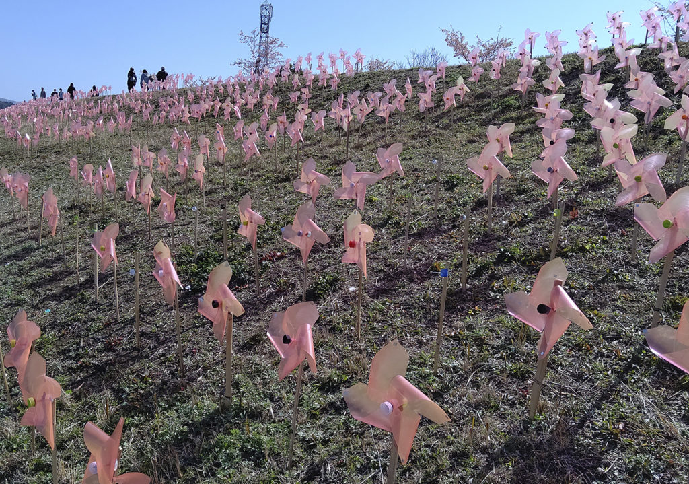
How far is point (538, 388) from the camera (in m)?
2.822
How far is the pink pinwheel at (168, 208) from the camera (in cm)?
539.1
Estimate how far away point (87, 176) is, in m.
7.266
